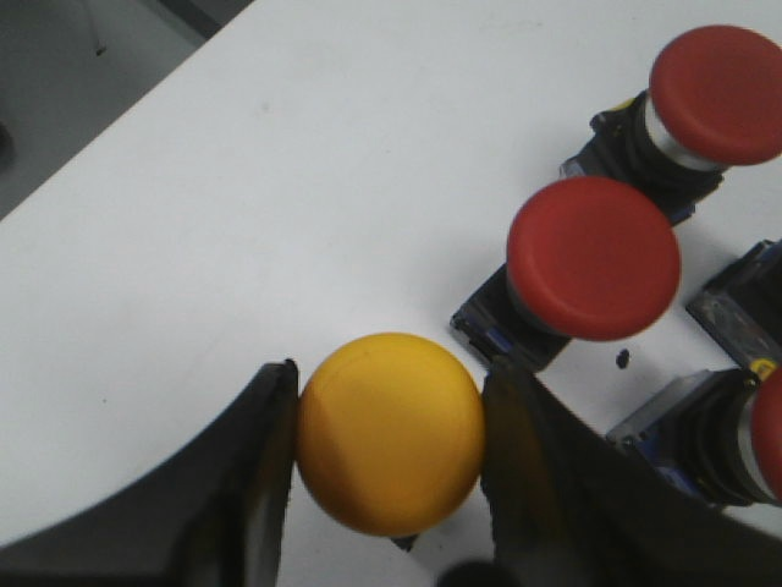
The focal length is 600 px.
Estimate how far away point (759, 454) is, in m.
0.124
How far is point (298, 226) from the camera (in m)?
0.211
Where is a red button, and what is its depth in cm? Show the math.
Position in the image: (593, 250)
Edge pixels: (507, 258), (678, 258)
Apparent span = 678 - 507 = 171 px
Actual span ≈ 3.8 cm
Distance from the camera = focal length × actual span / apparent span = 600 × 3.8 / 171 = 13.3 cm
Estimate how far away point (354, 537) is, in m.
0.182
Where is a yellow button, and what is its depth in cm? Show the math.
Position in the image: (389, 451)
Edge pixels: (383, 534), (399, 334)
Apparent span = √((399 - 383)² + (534 - 334)²) = 201 px
Actual span ≈ 3.8 cm
Distance from the camera = focal length × actual span / apparent span = 600 × 3.8 / 201 = 11.3 cm
